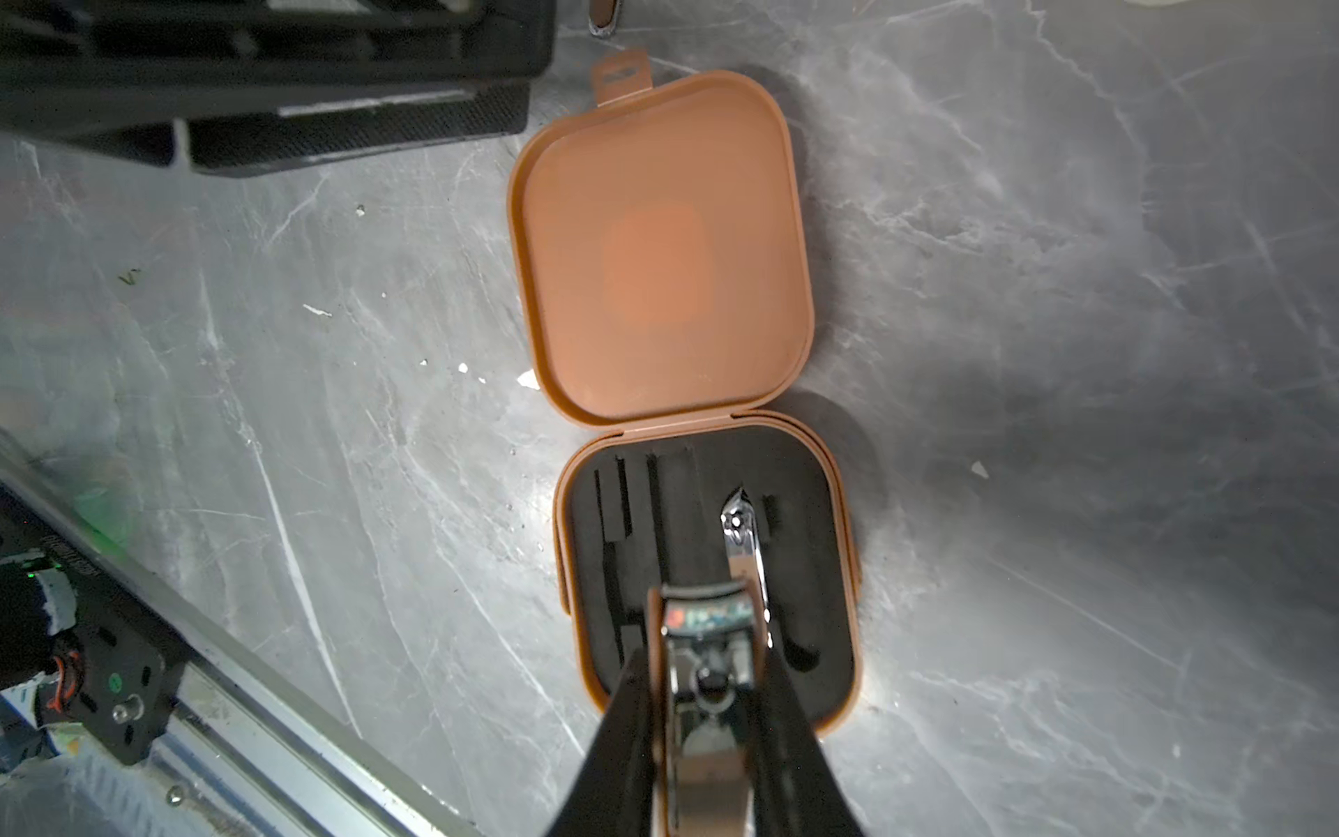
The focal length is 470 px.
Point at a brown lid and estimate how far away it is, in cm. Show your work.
Location: (653, 201)
Endpoints: (631, 50), (683, 420)
Apparent size = √((683 - 631)² + (420 - 50)²) = 374 px
True size ≈ 13.9 cm
Depth = focal length × true size / apparent size = 470 × 13.9 / 374 = 17.5 cm
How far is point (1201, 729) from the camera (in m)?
0.15
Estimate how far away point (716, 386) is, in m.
0.17
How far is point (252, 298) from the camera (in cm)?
24.4
